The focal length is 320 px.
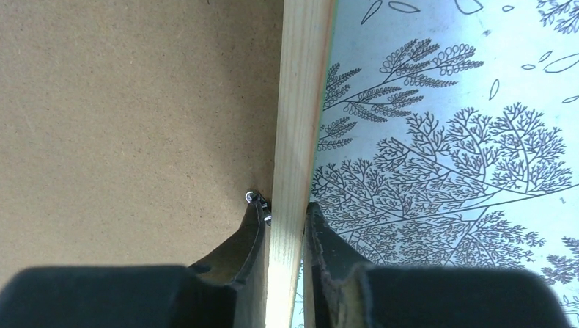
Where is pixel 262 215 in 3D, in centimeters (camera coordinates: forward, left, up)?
(12.3, 1.1, -2.0)

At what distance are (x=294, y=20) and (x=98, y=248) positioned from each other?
0.178 metres

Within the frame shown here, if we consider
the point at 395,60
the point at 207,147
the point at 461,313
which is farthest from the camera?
the point at 207,147

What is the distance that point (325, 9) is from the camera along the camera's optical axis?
105 mm

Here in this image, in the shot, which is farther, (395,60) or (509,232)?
(509,232)

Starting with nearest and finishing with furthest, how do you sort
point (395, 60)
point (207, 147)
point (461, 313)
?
point (461, 313) → point (395, 60) → point (207, 147)

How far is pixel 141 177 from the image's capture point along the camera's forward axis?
15.6 cm

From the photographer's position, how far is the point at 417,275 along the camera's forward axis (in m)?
0.032

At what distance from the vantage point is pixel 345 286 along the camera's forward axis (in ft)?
0.133

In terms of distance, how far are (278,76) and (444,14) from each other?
6.0cm

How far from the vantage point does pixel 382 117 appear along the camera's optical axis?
128 mm

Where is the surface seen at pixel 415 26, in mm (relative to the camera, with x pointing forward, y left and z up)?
(109, -43, 47)

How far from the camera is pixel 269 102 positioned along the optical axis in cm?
12.7

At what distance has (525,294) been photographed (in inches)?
1.21

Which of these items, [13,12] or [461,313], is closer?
[461,313]

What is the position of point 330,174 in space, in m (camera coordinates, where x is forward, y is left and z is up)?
(0.146, -0.019, -0.005)

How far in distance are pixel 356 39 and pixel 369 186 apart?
0.064 m

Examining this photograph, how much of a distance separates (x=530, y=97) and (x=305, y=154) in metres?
0.084

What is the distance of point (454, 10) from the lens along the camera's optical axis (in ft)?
0.343

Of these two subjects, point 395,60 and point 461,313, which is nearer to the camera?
point 461,313

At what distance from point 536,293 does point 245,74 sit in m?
0.111

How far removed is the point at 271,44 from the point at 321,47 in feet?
0.060

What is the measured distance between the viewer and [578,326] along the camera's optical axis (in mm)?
167
